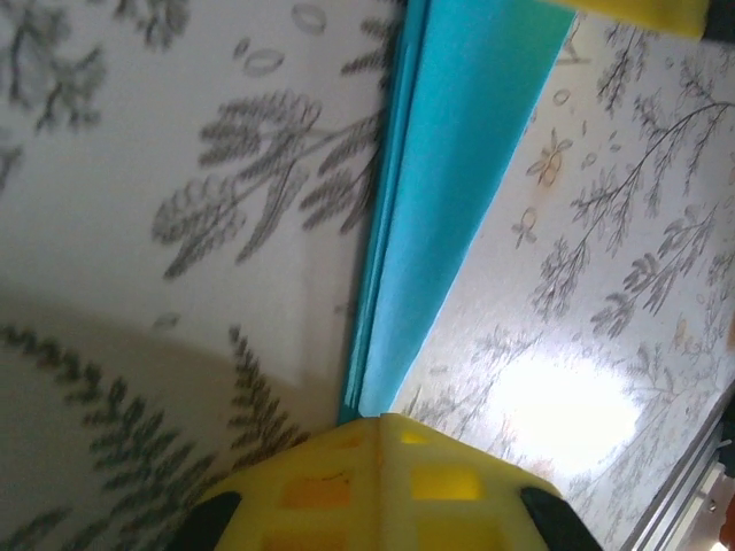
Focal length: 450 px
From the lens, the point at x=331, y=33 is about 6.9 cm away.
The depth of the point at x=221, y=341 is 6.9 cm.
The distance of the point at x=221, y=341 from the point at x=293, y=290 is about 1.4 cm.
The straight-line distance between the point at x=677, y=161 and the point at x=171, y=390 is 18.0 cm.
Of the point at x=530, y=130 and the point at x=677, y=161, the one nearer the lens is the point at x=530, y=130.
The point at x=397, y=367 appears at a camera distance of 9.3 cm.
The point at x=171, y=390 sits 6.6 cm from the camera.
